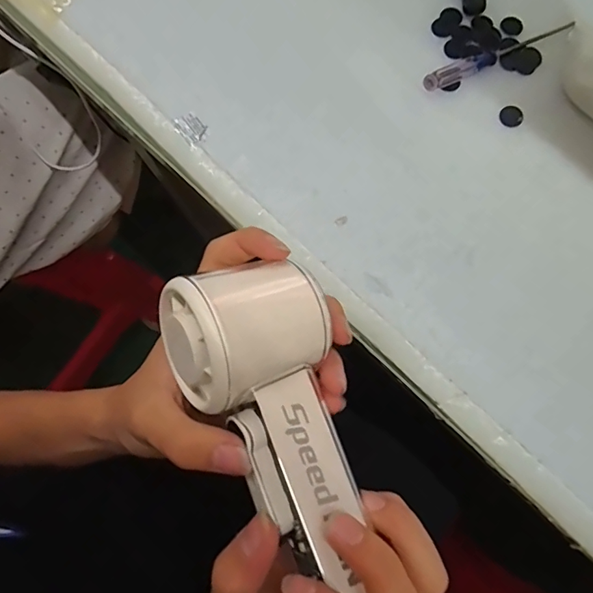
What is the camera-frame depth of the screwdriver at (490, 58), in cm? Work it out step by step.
Edge pixels: (425, 90), (574, 21)
True span parallel to the image plane ≈ 11.0 cm
Span in the image = √((574 - 425)² + (90 - 21)²) = 164 px
Focal length ≈ 460 px
Depth = focal length · true span / span in the image = 460 · 11.0 / 164 = 30.9 cm
